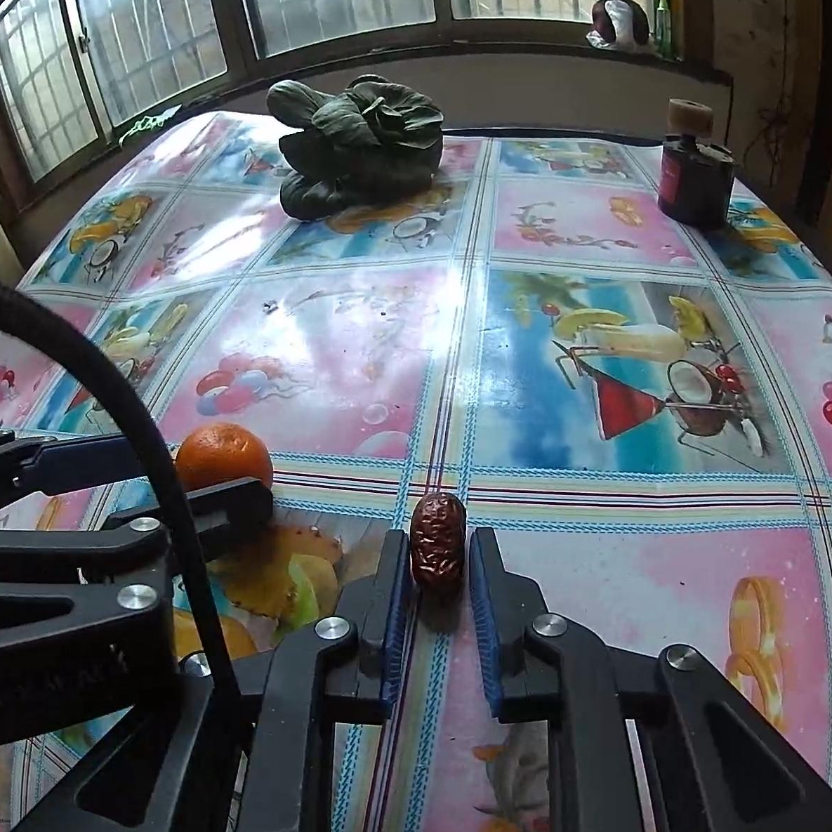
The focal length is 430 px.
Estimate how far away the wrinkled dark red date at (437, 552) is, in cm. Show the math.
True size: about 2.9 cm
Edge pixels: (437, 492), (437, 589)
Apparent size = 589 - 492 = 97 px
Depth = focal length * true size / apparent size = 430 * 2.9 / 97 = 12.9 cm
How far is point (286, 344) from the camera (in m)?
0.202
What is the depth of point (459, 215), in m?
0.269
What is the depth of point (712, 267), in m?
0.212
